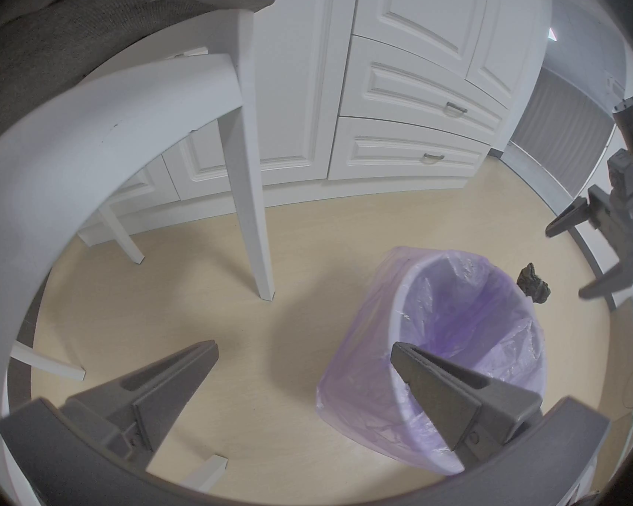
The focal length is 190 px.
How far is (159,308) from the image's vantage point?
334 mm

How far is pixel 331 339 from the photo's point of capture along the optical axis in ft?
1.171

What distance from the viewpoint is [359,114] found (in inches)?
15.64

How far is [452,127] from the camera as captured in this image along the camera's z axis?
0.493 meters

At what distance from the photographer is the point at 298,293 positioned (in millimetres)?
406

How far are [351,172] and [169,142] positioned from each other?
1.770 ft

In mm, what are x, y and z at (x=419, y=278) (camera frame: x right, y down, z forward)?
(106, 26, 184)

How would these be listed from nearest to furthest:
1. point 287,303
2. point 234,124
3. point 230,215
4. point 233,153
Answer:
point 234,124 → point 233,153 → point 287,303 → point 230,215

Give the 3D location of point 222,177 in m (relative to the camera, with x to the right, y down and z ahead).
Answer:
(-0.226, -0.182, 0.414)

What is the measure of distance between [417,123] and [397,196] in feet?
0.906

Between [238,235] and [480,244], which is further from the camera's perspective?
[480,244]

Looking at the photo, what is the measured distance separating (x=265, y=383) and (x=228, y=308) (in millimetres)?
166

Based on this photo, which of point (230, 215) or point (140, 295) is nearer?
point (140, 295)

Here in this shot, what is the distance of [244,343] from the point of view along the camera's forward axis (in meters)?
0.328

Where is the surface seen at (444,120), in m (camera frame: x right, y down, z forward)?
(0.409, -0.412, 0.464)

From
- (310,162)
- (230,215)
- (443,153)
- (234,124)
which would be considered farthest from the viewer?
(443,153)

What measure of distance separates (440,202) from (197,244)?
34.96 inches

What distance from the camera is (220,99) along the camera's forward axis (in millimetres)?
86

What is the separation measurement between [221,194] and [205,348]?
470mm

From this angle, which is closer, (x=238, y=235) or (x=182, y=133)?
(x=182, y=133)

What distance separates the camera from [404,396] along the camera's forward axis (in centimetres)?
11.0

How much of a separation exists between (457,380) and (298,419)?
0.328 metres

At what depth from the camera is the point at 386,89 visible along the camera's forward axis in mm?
356
